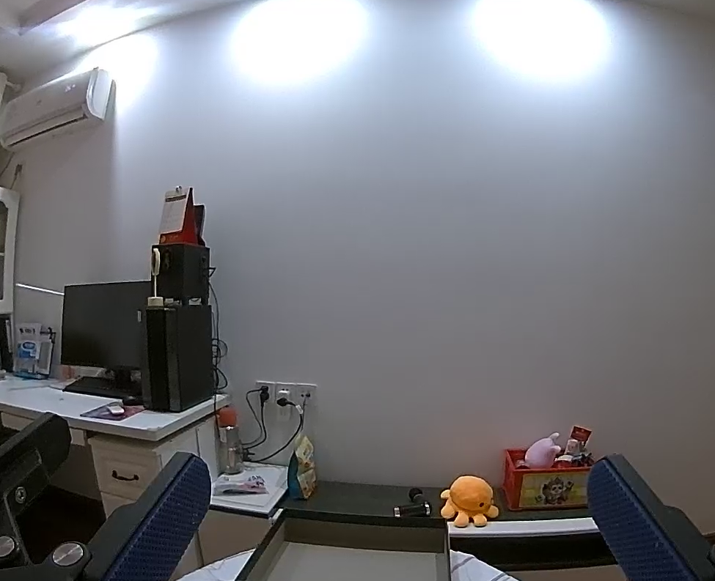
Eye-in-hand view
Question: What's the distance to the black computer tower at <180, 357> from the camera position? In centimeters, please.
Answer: 145.6 centimeters

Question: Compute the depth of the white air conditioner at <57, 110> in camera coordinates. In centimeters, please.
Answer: 180.0 centimeters

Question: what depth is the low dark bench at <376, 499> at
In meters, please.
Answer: 1.469 meters

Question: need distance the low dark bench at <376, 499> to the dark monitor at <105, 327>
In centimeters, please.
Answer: 127.7 centimeters

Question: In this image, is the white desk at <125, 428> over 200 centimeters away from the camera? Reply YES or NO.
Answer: NO

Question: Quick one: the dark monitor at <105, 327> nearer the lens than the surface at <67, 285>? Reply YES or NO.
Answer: YES

